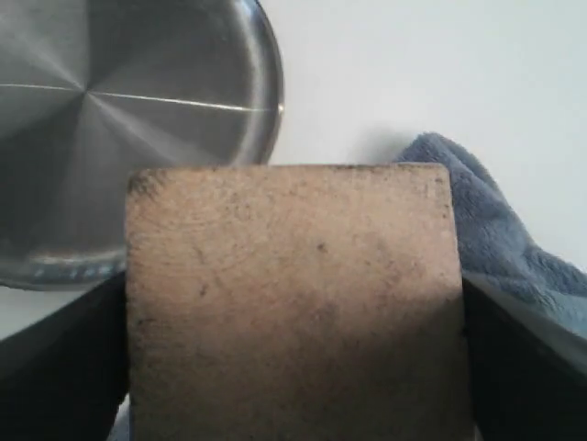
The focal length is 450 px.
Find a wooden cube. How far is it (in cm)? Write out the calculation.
Pixel: (293, 303)
Endpoints: (128, 306), (461, 301)
Apparent span = √((461 - 128)² + (306 - 301)²) = 333 px
Real span ≈ 7.7 cm
Depth = focal length × real span / apparent span = 450 × 7.7 / 333 = 10.4 cm
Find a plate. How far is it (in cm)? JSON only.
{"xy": [119, 138], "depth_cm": 29.0}
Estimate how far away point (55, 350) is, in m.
0.08
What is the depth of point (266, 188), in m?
0.11
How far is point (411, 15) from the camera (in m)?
0.33
